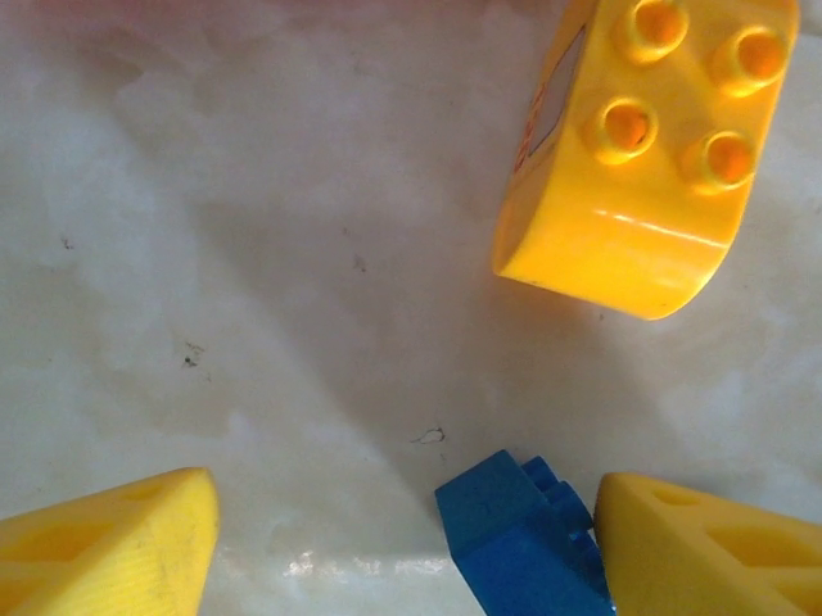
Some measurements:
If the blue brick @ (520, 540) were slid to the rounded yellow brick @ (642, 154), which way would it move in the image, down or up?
up
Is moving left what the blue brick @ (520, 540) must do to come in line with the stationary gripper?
Yep.
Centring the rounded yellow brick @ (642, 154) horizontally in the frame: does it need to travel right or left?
left
